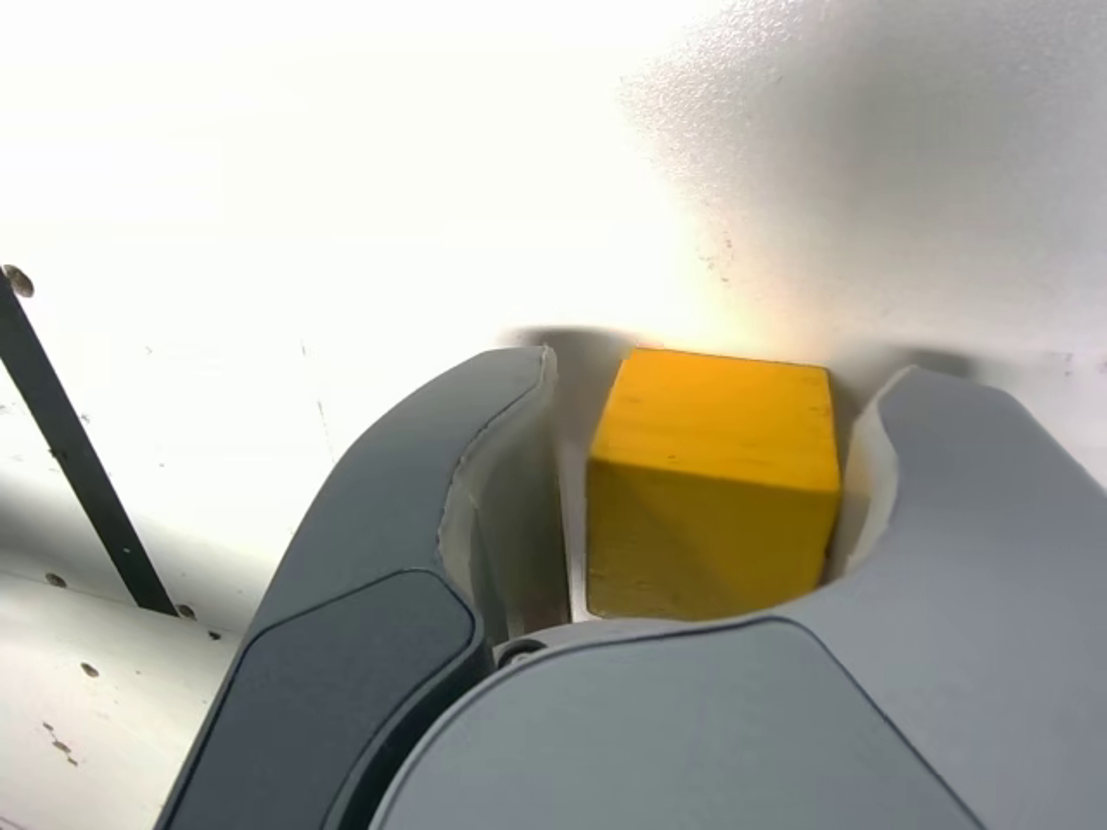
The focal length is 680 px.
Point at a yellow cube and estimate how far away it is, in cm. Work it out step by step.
Pixel: (715, 483)
Edge pixels: (587, 485), (839, 485)
Size in pixels = 839 − 587 = 252 px
Actual size ≈ 4.0 cm
Depth = focal length × actual size ÷ size in pixels = 680 × 4.0 ÷ 252 = 10.8 cm
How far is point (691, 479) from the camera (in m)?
0.108
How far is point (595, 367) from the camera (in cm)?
14.9
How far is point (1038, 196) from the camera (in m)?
0.108
